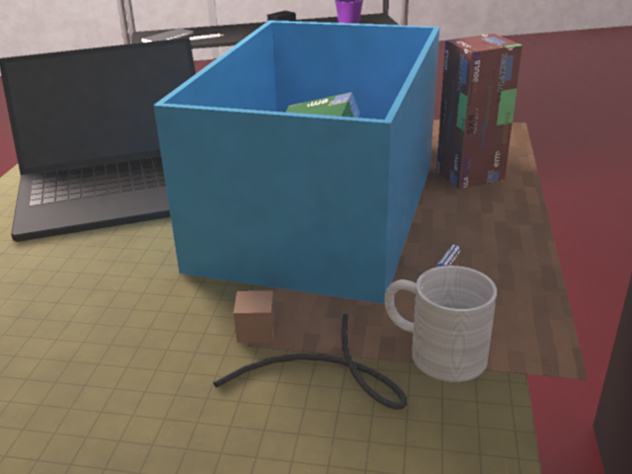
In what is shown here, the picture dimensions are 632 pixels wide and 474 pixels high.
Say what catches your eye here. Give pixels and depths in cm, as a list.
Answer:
- cube [254, 316]: 71.7 cm
- laptop [90, 134]: 111.0 cm
- mug [445, 330]: 64.8 cm
- box [477, 109]: 97.2 cm

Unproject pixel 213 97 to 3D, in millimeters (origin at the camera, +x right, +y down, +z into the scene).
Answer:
(-131, -179, 873)

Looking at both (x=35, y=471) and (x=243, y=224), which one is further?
(x=243, y=224)

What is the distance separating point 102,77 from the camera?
3.637 ft

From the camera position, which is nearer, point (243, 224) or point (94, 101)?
point (243, 224)

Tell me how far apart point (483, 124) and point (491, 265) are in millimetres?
239

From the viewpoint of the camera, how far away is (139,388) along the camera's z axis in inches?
26.68

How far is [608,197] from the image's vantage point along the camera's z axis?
2483 mm

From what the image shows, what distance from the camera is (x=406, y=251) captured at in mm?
886

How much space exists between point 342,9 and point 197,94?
4.623 feet

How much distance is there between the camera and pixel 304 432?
625 millimetres

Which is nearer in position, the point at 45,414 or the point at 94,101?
the point at 45,414

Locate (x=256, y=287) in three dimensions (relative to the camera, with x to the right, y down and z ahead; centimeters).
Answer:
(-7.2, 6.1, 82.3)

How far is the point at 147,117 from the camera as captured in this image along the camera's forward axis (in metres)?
1.131

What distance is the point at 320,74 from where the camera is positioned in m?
1.066

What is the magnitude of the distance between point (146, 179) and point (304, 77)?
0.965 ft

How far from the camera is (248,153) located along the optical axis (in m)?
0.738

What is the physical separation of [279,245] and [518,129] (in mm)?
622
